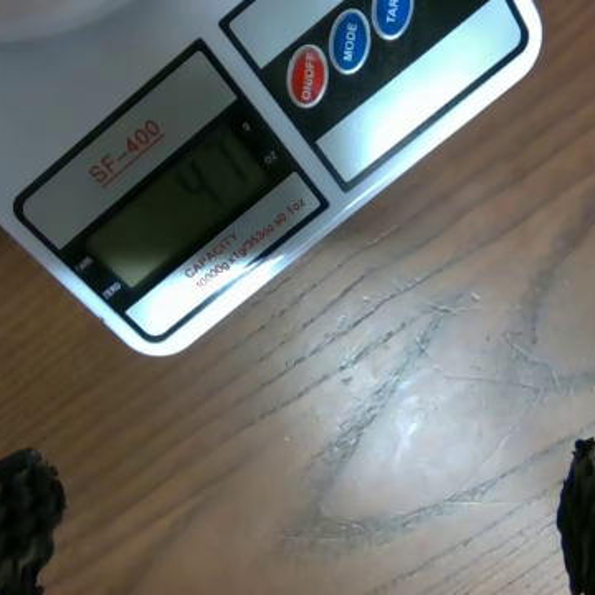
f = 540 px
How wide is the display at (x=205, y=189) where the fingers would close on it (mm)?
22
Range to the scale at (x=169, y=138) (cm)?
14.3
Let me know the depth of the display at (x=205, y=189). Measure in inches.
5.9
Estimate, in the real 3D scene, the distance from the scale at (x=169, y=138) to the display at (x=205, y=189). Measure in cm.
1.6
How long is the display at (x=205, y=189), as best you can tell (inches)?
2.0
